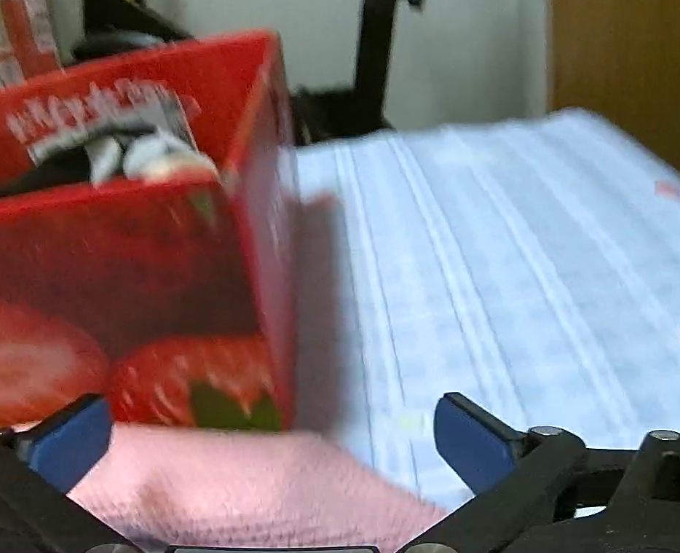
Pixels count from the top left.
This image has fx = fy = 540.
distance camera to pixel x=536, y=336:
0.253 m.
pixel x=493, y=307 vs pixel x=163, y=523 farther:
Pixel x=493, y=307.
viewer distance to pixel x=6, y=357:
0.178 m.
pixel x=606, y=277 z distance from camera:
0.283 m.
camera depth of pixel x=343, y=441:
0.216 m.
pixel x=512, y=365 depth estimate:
0.240 m.
